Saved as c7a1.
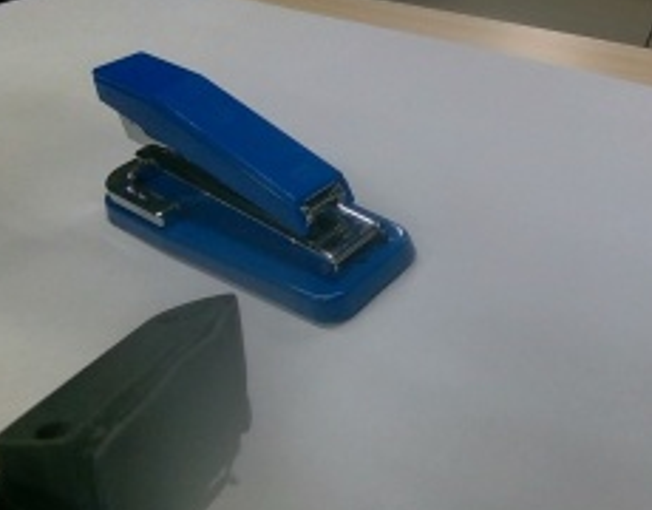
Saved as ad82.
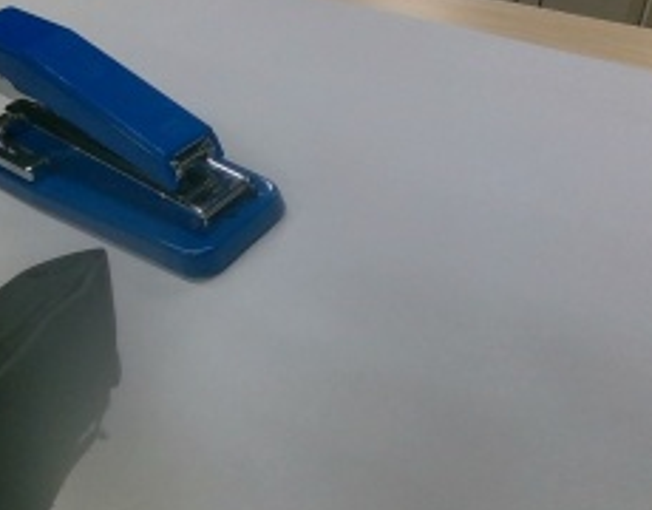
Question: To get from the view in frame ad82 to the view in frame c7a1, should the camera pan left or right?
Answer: left

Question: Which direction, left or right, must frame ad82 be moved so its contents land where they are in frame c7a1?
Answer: right

